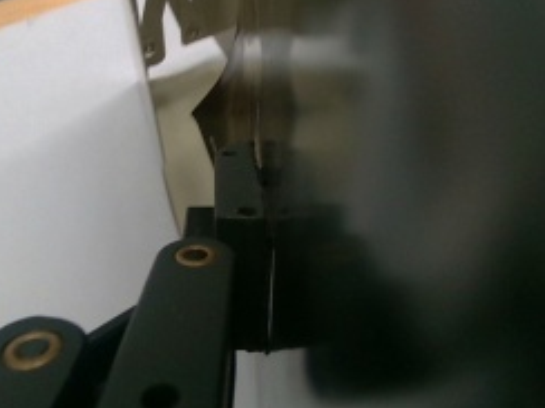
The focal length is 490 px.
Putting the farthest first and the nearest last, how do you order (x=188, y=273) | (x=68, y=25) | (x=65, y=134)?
(x=68, y=25) → (x=65, y=134) → (x=188, y=273)

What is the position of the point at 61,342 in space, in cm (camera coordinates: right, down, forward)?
(-2.7, 1.8, 6.1)

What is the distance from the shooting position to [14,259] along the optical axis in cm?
28.7

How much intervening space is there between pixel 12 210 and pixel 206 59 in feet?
0.565

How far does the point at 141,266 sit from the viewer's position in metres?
0.294

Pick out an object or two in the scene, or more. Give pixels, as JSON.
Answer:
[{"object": "blurred dark cover", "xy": [488, 199]}]

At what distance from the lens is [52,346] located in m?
0.060

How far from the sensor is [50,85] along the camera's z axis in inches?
13.28

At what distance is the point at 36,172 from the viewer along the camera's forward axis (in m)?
0.311

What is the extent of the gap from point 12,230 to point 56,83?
0.114 metres

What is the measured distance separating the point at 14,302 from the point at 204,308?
0.259 meters

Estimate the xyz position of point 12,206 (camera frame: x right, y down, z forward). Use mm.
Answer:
(-168, 2, 300)

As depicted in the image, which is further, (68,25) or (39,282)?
(68,25)

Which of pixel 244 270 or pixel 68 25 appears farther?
pixel 68 25

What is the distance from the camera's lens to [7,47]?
1.140 feet

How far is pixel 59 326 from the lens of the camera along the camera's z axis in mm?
63

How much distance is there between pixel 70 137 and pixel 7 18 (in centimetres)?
13.1

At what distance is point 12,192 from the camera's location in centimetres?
30.4
